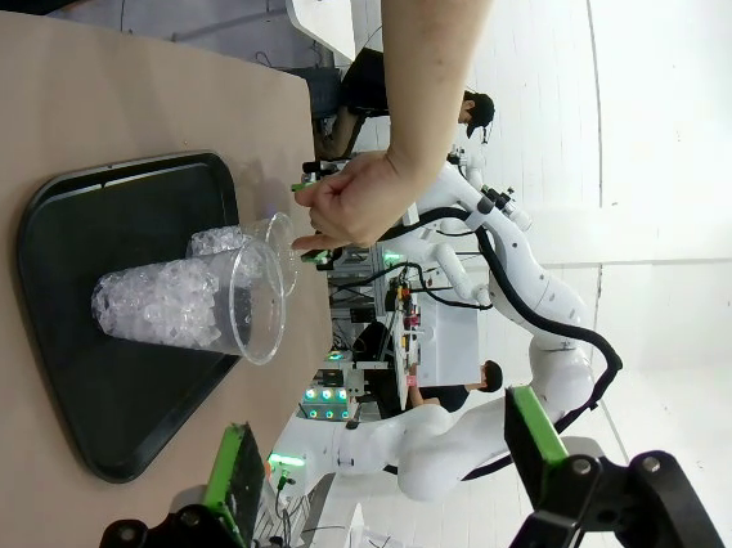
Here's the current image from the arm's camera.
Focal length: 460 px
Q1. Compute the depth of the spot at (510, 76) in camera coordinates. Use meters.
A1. 3.173 m, roughly.

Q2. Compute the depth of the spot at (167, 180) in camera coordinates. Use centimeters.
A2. Estimated at 45.0 cm.

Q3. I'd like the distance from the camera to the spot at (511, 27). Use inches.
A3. The spot at (511, 27) sits about 120.4 in away.

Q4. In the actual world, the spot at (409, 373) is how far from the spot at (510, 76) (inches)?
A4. Looks like 90.4 in.

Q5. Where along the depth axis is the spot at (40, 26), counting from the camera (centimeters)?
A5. The camera is 25.5 cm from the spot at (40, 26).

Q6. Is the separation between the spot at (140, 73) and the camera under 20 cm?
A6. No

